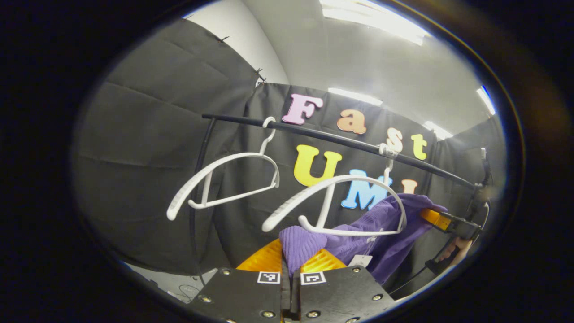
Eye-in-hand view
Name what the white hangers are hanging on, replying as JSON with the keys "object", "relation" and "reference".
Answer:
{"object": "white hangers", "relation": "on", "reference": "black rail"}
From where this photo was taken, how far away is the black rail seen at (x=341, y=141)? I need it in centimetres. Leave out the unit.
Answer:
26.9
Tell me the distance from the viewpoint to the spot at (x=184, y=92). I need it in centimetres. Leave out the unit.
Answer:
61.2
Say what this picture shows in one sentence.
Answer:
A gripper holds purple fabric near a clothes rail with white hangers, in front of a dark backdrop decorated with colourful letters.
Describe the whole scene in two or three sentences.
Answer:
Seen through a round fisheye view, a black rail with white hangers stands before a dark cloth backdrop bearing colourful letters. In the foreground, a gripper with orange-yellow fingers and black-and-white square markers pinches a piece of purple fabric. Bright lights shine from the ceiling above.
Nearer to camera: the spot at (x=297, y=246), or the spot at (x=359, y=105)?
Answer:
spot at (x=297, y=246)
